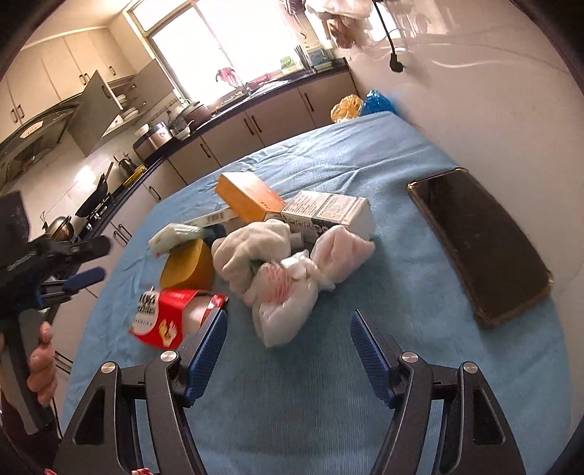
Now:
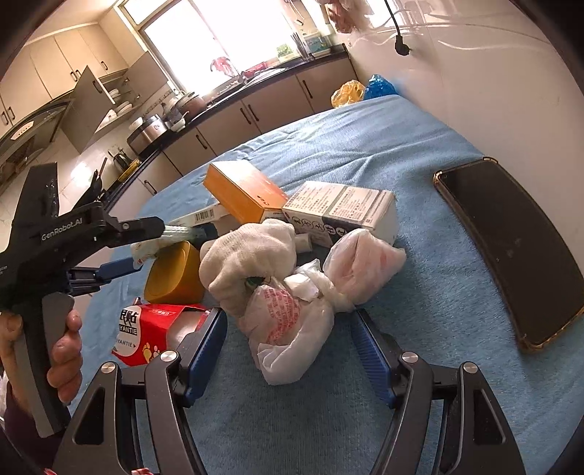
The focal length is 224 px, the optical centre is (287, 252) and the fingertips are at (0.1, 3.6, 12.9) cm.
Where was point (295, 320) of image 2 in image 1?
[287, 292]
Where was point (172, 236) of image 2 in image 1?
[187, 234]
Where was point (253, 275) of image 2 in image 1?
[257, 258]
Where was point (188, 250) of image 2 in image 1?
[201, 245]
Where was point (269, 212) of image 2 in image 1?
[270, 215]
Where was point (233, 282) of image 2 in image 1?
[242, 264]
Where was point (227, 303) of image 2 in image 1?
[236, 280]
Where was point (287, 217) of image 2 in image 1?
[284, 219]
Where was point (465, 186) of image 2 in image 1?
[434, 193]
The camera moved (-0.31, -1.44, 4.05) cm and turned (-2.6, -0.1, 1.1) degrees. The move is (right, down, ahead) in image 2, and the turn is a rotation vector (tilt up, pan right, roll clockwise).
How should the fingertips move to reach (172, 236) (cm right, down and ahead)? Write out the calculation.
Same point in image 1: (187, 234)
Lens distortion: too large to triangulate
Depth ≈ 19.7 cm
Right of the camera ≈ -11.2 cm
Down from the camera ≈ -1.6 cm
Offset = (right, down, depth) − fingertips = (-11.2, -1.6, 19.7) − (0.1, 3.6, 12.9) = (-11.3, -5.2, 6.8) cm
Between the fingers? no
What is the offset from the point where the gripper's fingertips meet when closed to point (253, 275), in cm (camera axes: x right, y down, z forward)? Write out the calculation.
Same point in image 1: (257, 258)
Lens distortion: small
Corrected for the turn = (257, 258) rotated by (2.6, 0.1, -1.1) degrees = (257, 248)
Disparity in y = 248 − 275 = -27 px
Pixels from centre = 248 − 252 = -4 px
Depth = (focal length × move down − pixels from centre × move ahead) / disparity = (224 × (-1.44) − (-4) × 4.05) / (-27) = (-322.56 − (-16.2)) / (-27) = -306.36 / (-27) = 11.3 cm
Right of the camera = (x − centre x) × depth / focal length = (253 − 287) × 11.3 / 224 = -1.7 cm
Down from the camera = (y − centre y) × depth / focal length = (275 − 252) × 11.3 / 224 = 1.2 cm
Offset = (right, down, depth) − fingertips = (-1.7, 1.2, 11.3) − (0.1, 3.6, 12.9) = (-1.8, -2.4, -1.6) cm
Between the fingers? no
